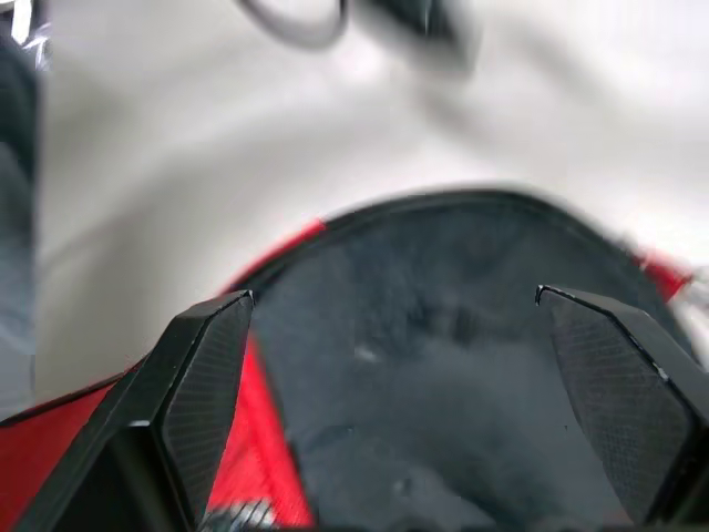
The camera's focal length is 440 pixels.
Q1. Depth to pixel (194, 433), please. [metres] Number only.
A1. 0.068

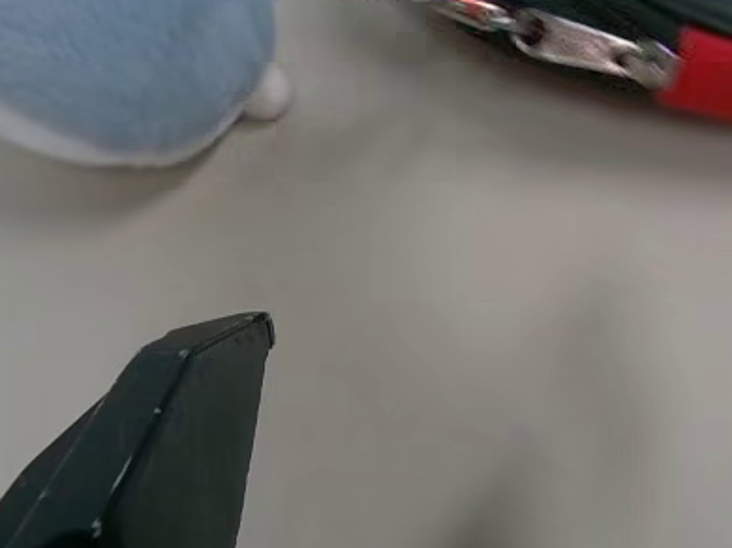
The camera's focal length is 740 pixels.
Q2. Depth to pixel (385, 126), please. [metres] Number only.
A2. 0.191

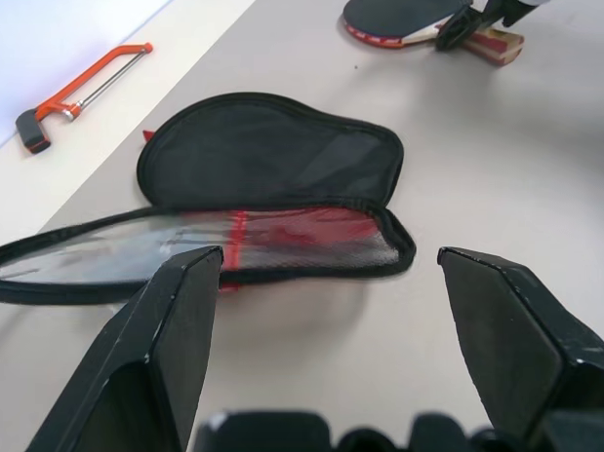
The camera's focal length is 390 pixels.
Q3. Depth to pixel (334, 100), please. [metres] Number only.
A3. 0.415

